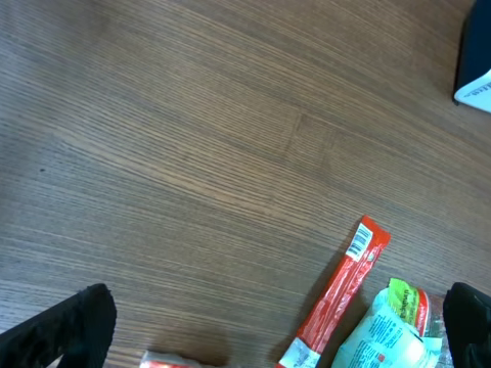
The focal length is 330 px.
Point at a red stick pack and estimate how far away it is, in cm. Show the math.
Location: (369, 241)
Edge pixels: (323, 292), (347, 306)
Span in the image = √((347 − 323)² + (306 − 292)²) = 28 px
Actual span ≈ 2.6 cm
Distance = focal length × actual span ÷ span in the image = 330 × 2.6 ÷ 28 = 30.6 cm
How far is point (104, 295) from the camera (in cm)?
9.1
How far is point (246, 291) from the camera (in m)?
0.270
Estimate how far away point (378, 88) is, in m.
0.320
